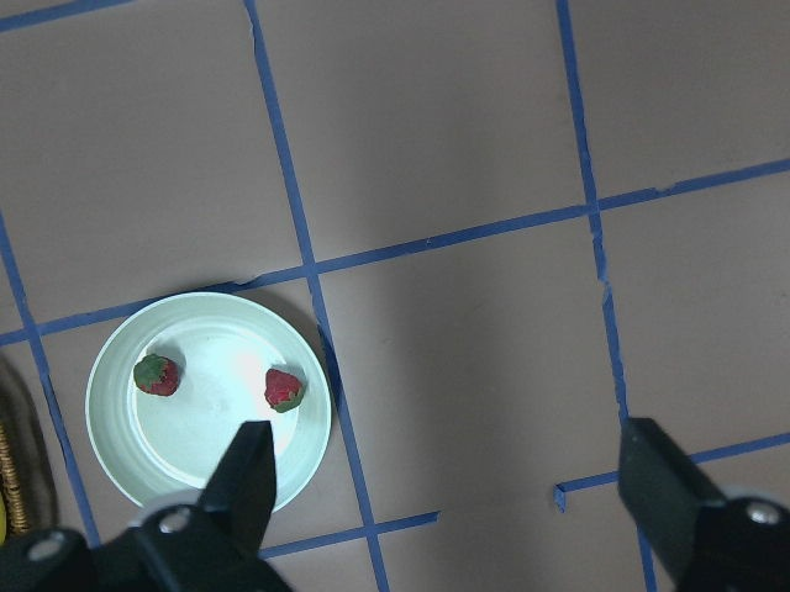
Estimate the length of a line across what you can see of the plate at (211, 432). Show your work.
Actual size: about 19.8 cm
Edge pixels: (86, 396), (330, 405)
Apparent size = sqrt((330 - 86)^2 + (405 - 396)^2) = 244 px
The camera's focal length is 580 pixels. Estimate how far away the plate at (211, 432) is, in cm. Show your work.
Depth = focal length * actual size / apparent size = 580 * 19.8 / 244 = 47.1 cm
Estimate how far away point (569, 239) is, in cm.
47.9
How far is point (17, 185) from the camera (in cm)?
46.3
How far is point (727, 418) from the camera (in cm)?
50.6
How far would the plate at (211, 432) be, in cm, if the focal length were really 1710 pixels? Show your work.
Depth = focal length * actual size / apparent size = 1710 * 19.8 / 244 = 138.8 cm
